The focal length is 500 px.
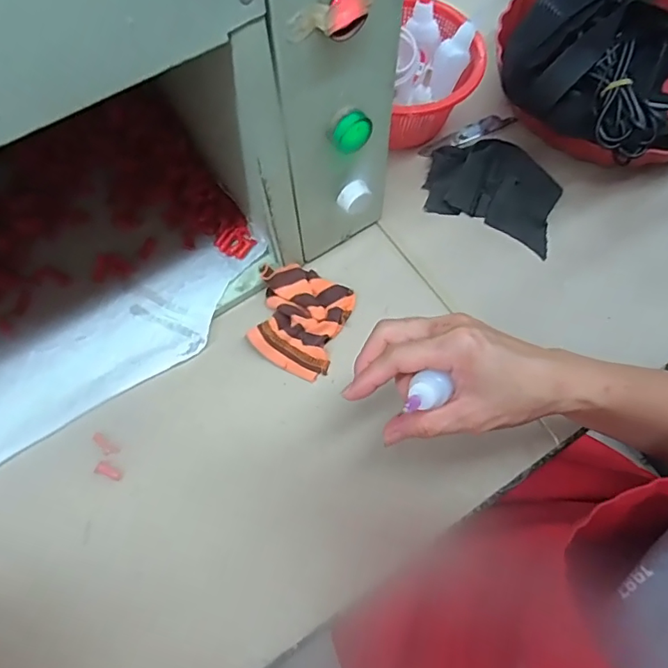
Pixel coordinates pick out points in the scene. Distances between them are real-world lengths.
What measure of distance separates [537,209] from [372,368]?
0.858 feet

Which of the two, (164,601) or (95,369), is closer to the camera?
(164,601)

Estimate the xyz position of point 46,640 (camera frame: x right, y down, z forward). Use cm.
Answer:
(-19.2, 20.4, 33.6)

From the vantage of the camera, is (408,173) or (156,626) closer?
(156,626)

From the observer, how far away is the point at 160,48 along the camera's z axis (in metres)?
0.223

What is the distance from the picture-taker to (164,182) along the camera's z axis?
45.9 cm

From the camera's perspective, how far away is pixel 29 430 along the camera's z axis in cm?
38.6

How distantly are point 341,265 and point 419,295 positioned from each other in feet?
0.243

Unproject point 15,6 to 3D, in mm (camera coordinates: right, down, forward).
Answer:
(-115, -118, 182)

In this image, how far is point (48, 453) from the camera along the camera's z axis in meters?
0.383

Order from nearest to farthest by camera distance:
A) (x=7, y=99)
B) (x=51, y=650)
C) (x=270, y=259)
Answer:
1. (x=7, y=99)
2. (x=51, y=650)
3. (x=270, y=259)

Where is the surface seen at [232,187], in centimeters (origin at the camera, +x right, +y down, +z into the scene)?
(-9.0, -13.0, 44.7)

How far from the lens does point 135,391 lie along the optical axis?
40.7 cm

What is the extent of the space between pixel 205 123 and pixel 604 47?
13.08 inches

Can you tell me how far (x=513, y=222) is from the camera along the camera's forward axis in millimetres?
464

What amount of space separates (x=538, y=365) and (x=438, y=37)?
352 millimetres

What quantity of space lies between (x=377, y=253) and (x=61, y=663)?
1.259 ft

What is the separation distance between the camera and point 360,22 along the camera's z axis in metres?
0.267

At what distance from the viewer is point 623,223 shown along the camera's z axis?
47.2cm

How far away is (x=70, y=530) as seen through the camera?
367 millimetres

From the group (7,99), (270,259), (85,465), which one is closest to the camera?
(7,99)

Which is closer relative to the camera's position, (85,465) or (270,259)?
(85,465)

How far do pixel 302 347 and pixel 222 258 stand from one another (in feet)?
0.349
